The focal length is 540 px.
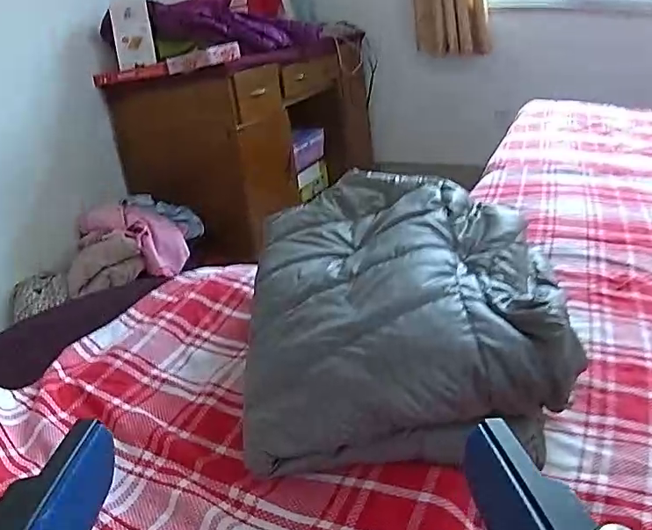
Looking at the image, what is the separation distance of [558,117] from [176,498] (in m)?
1.307

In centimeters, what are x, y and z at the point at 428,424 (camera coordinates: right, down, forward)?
(6.5, 10.0, 32.7)

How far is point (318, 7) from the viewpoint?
98.31 inches

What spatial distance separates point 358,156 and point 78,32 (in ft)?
4.479

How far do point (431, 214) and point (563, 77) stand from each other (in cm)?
210.7

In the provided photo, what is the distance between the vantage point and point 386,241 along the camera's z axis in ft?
1.468

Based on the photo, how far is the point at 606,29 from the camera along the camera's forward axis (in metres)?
1.983

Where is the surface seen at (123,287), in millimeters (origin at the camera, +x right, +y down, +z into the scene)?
(-253, 28, 648)

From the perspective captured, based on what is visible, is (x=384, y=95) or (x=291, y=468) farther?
(x=384, y=95)

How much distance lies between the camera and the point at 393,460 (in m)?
0.335

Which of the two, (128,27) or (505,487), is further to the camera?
(128,27)

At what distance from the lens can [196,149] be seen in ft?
5.837

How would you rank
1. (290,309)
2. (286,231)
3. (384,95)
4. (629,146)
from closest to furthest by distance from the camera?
(290,309)
(286,231)
(629,146)
(384,95)

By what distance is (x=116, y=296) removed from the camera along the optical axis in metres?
0.630

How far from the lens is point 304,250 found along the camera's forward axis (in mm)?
472

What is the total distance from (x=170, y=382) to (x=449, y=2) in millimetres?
2210

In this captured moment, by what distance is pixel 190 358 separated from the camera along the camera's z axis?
0.510 m

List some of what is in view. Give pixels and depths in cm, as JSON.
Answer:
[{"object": "wooden desk", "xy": [237, 132], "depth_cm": 168.1}, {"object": "grey puffer jacket", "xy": [395, 325], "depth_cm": 35.4}]
